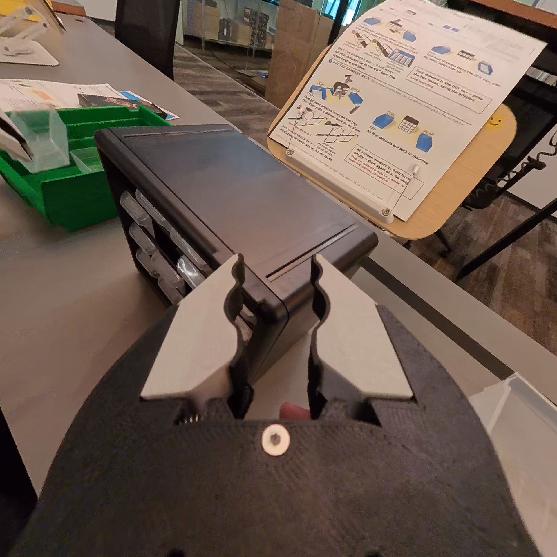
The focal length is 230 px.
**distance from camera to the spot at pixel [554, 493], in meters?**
Approximately 0.334 meters.

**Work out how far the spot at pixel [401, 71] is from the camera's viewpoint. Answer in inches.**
Approximately 14.9 inches.

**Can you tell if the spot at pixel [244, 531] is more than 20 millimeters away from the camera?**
Yes.

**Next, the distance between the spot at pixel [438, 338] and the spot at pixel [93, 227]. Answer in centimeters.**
Approximately 68.3 centimeters.

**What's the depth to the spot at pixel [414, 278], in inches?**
Approximately 22.2 inches.

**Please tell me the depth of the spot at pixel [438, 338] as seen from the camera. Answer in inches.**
Approximately 18.2 inches.

